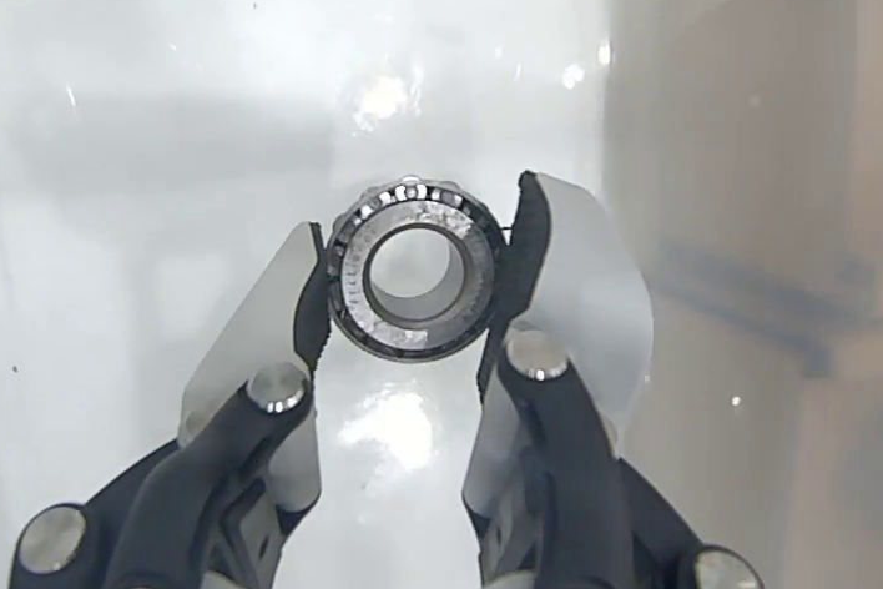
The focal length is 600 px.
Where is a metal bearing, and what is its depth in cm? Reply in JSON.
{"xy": [424, 326], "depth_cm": 11.9}
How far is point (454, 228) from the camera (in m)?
0.115
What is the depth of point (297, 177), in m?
0.153
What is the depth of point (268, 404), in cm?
8.3
